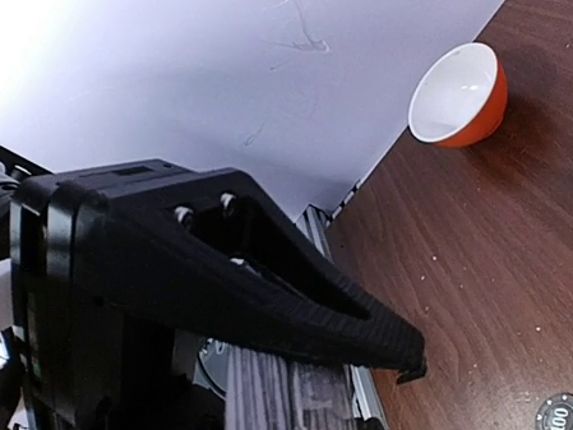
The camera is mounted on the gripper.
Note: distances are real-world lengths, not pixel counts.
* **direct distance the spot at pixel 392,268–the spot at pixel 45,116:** 52.0 cm
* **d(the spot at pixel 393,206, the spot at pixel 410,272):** 9.8 cm
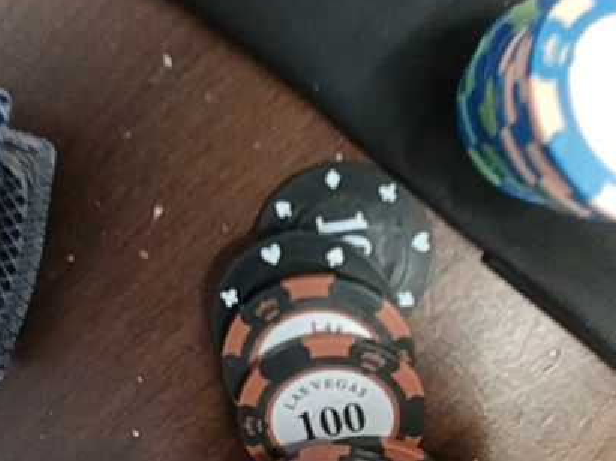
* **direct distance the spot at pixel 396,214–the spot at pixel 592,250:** 4.5 cm
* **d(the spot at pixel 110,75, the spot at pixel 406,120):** 6.9 cm
